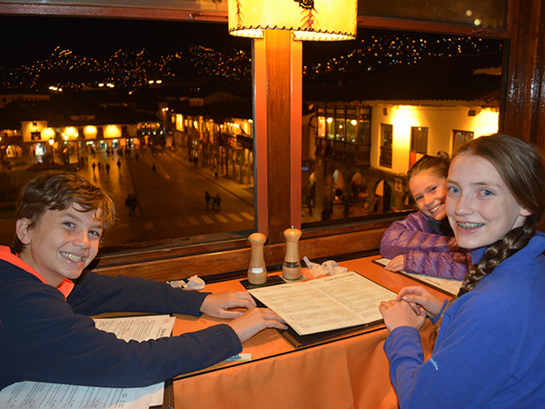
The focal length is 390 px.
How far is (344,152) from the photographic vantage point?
876 inches

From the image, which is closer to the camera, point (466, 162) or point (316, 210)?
point (466, 162)

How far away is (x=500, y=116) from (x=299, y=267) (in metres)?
1.66

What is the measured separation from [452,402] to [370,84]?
18190mm

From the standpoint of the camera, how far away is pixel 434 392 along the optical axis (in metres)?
0.81

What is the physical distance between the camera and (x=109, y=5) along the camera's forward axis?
156 centimetres

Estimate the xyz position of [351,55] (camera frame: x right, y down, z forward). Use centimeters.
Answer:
(443, -837, 2222)

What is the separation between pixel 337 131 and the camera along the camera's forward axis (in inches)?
872

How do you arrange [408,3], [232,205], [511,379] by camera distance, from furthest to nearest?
[232,205] → [408,3] → [511,379]

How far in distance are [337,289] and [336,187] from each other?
91.6 ft

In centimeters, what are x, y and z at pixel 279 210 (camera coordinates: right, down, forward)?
(3, 3, 194)

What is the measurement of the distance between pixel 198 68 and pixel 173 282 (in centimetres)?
2139

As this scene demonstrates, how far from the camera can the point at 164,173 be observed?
4797 cm

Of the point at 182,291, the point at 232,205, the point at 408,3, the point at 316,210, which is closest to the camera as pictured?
the point at 182,291

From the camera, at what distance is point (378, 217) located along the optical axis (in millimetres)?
2295

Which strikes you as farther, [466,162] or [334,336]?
[334,336]

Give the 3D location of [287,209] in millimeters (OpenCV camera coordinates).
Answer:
(74, 25, 1952)

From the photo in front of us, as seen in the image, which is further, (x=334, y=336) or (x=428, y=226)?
(x=428, y=226)

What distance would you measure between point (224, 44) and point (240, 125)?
17.5m

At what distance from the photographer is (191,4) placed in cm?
166

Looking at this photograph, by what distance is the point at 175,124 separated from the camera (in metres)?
33.8

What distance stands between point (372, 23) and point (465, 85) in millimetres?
11226

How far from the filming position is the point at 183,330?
1274 millimetres
